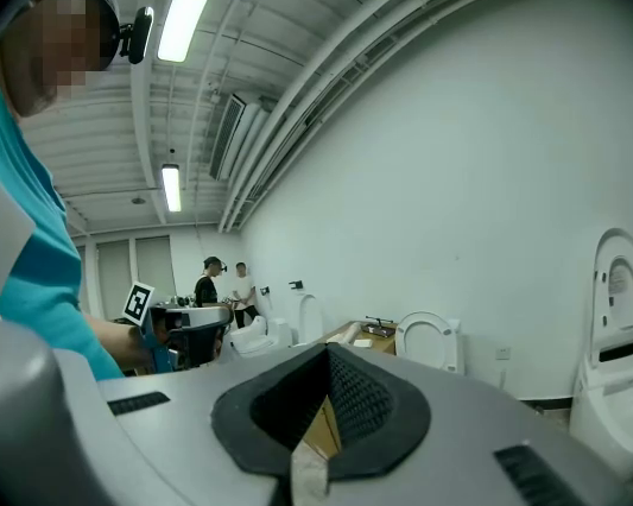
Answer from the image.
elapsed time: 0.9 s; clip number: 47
Operator: For this image, determine the depth of the spot at (448, 138). I need it in feet.
Robot: The depth is 2.7 feet.
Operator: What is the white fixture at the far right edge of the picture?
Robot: A toilet with its lid up
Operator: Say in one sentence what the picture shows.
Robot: A gripper's camera looks out over a room with several white toilets, a person close by on the left and two more people in the background.
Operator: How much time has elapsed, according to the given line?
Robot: The elapsed time is 0.9 s.
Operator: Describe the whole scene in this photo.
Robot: A wide-angle view shows a white-walled room with several white toilets, some with their lids raised, along the right-hand wall. A person in a bright blue top is close to the camera on the left, and two other people stand in the background. Pipes and lit rectangular lights run along the ceiling, and a grey device with a dark gripper fills the foreground.
Operator: Tell me if the toilet seat at pixel (429, 339) is nearer to the camera than 7 feet. Answer yes or no.
Robot: yes
Operator: Looking at this photo, what's the depth of the spot at (328, 121)? I need it in feet.
Robot: Looks like 5.1 feet.
